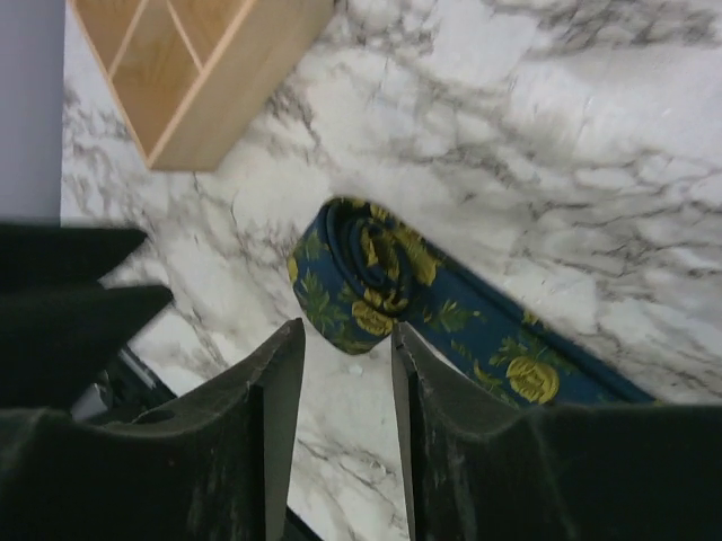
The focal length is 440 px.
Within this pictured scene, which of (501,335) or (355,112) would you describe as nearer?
(501,335)

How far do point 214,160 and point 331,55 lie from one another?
125 mm

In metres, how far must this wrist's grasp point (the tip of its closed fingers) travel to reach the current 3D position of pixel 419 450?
0.072

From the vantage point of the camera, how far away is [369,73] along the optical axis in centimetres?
25.4

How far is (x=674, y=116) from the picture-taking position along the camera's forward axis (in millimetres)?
176

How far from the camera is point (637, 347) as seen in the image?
19.7cm

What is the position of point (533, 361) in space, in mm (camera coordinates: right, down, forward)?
(81, 42, 212)

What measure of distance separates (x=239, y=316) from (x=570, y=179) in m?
0.262

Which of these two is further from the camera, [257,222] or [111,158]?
[111,158]

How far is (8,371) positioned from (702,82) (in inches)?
11.12

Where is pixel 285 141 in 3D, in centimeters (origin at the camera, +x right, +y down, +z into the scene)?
(-5.3, -9.0, 29.9)

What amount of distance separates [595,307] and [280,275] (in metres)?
0.207

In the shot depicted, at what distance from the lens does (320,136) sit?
282 mm

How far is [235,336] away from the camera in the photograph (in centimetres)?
36.7

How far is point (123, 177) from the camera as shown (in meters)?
0.431

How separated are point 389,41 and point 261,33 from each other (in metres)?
0.072

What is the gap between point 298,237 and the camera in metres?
0.307

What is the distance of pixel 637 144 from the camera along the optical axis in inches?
7.28

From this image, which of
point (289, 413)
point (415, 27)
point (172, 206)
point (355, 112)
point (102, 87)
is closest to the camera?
point (289, 413)

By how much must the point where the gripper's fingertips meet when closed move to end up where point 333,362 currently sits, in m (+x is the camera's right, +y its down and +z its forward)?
(-0.016, 0.042, 0.158)

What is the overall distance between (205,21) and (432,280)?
23.8 centimetres

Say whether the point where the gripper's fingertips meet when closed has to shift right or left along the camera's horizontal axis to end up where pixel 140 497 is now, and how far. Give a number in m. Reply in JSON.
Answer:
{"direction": "left", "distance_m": 0.020}

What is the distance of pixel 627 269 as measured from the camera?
0.638 feet

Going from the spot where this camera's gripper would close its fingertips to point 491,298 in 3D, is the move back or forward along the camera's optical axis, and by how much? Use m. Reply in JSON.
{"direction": "forward", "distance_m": 0.076}

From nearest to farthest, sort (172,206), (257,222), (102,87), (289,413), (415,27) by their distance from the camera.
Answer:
1. (289,413)
2. (415,27)
3. (257,222)
4. (172,206)
5. (102,87)

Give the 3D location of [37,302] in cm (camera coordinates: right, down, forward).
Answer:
(-11.6, 1.0, 15.5)

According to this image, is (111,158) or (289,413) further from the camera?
(111,158)
